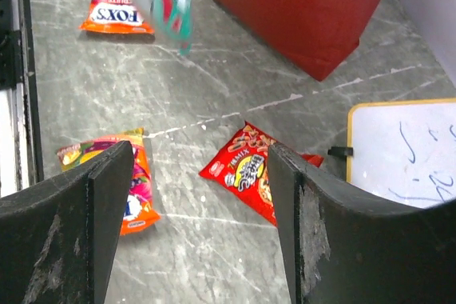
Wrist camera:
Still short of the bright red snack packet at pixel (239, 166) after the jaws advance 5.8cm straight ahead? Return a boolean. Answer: True
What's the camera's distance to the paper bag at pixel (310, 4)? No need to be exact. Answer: 39cm.
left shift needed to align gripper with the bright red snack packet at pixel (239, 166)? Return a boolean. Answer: False
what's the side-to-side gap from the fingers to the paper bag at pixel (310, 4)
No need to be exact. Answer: Right by 12cm.
